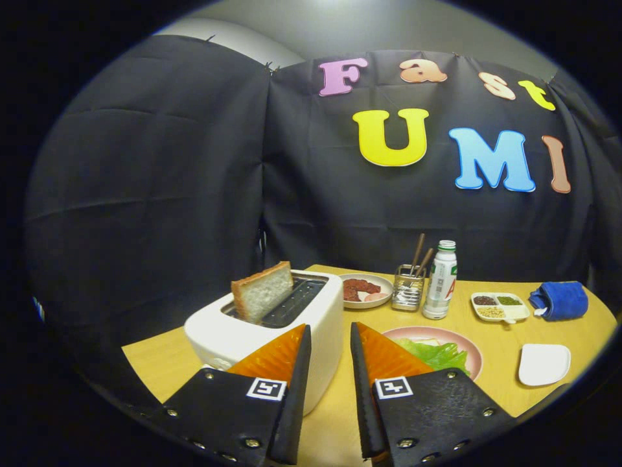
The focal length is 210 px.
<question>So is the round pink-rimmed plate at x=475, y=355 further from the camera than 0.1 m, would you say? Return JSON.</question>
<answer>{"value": true}</answer>
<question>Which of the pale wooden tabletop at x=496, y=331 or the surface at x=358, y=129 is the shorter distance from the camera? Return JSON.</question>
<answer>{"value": "pale wooden tabletop at x=496, y=331"}</answer>
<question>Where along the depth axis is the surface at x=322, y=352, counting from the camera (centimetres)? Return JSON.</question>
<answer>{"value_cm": 19.5}</answer>
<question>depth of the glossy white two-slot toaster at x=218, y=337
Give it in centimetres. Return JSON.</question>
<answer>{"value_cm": 14.2}</answer>
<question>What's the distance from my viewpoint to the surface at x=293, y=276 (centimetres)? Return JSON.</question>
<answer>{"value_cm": 31.8}</answer>
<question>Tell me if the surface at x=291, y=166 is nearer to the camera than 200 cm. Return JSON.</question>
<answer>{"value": true}</answer>
